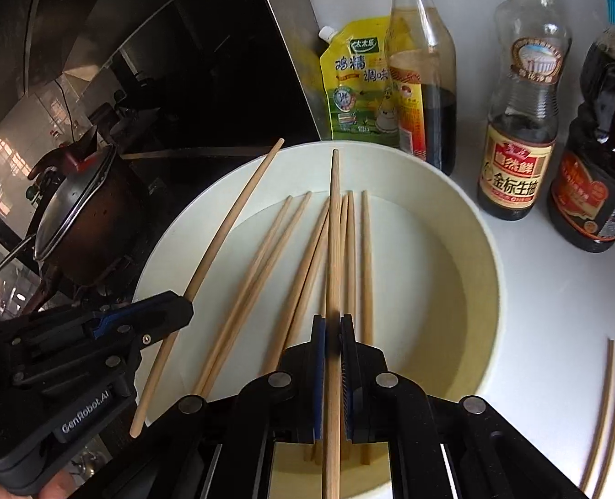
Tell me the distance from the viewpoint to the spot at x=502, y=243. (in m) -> 0.224 m
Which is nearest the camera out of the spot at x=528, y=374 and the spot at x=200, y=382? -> the spot at x=528, y=374
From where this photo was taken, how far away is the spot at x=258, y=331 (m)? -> 0.227 m
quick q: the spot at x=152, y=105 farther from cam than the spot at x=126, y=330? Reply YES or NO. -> YES
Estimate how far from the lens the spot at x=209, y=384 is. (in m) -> 0.210 m
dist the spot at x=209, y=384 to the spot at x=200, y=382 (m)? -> 0.009 m
